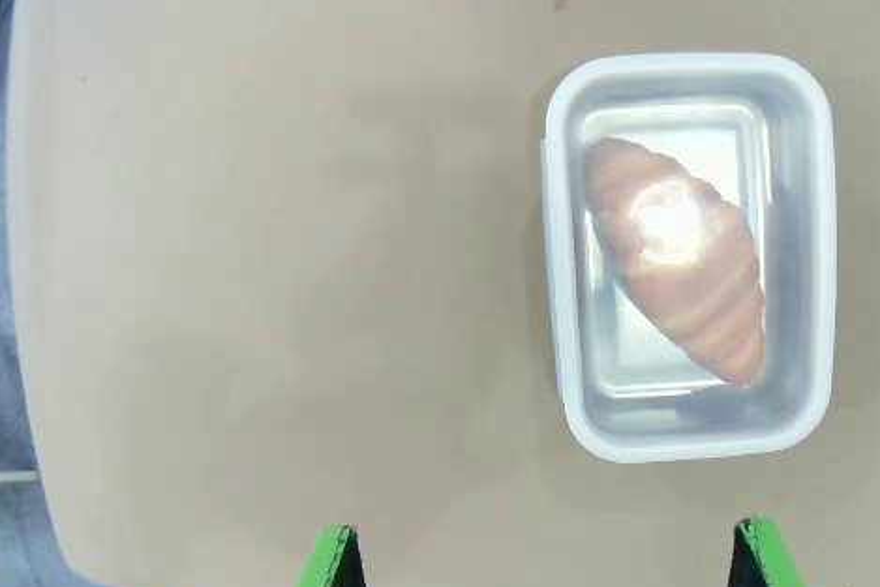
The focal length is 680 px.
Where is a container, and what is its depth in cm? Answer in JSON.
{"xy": [740, 119], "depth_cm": 33.5}
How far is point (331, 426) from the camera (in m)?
0.396
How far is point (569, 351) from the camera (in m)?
0.340
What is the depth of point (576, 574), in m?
0.416
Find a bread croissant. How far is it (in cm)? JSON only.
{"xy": [678, 240], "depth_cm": 31.0}
